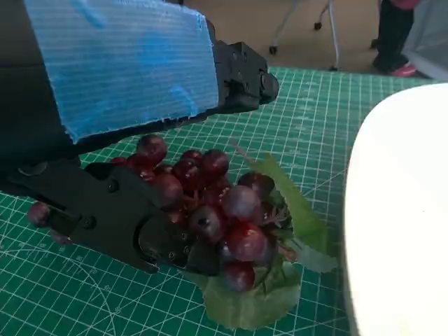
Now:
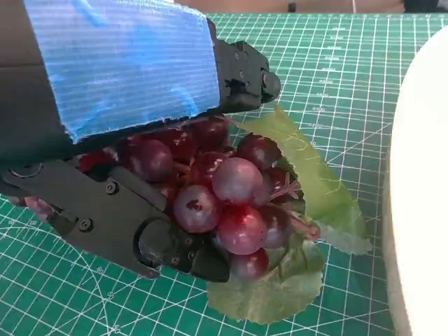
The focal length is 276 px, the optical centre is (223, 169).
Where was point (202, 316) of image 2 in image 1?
[199, 325]
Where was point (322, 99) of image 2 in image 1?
[297, 143]
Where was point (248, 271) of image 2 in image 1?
[238, 285]
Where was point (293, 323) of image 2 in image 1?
[274, 329]
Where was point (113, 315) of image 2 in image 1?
[121, 327]
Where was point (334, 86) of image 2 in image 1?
[307, 132]
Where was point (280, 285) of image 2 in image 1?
[265, 298]
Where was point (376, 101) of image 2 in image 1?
[340, 146]
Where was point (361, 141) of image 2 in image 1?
[328, 180]
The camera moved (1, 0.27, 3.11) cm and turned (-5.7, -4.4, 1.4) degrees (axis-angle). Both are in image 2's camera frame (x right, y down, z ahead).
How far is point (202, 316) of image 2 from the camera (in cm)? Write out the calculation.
Match in image 1: (199, 325)
Lens distortion: small
Corrected for the turn = (199, 325) rotated by (5.7, 4.4, -1.4) degrees = (224, 290)
Parallax in y = 290 - 316 = -26 px
Pixels from centre = 290 - 169 = 121 px
Depth = (focal length * move down - pixels from centre * move ahead) / parallax = (276 * 0.27 - 121 * 3.11) / (-26) = (74.52 - 376.31) / (-26) = -301.79 / (-26) = 11.6 cm
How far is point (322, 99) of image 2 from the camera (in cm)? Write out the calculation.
Match in image 1: (297, 143)
Lens distortion: small
Corrected for the turn = (297, 143) rotated by (5.7, 4.4, -1.4) degrees = (321, 112)
Parallax in y = 112 - 99 = 13 px
Pixels from centre = 112 - 169 = -57 px
Depth = (focal length * move down - pixels from centre * move ahead) / parallax = (276 * 0.27 - (-57) * 3.11) / 13 = (74.52 - (-177.27)) / 13 = 251.79 / 13 = 19.4 cm
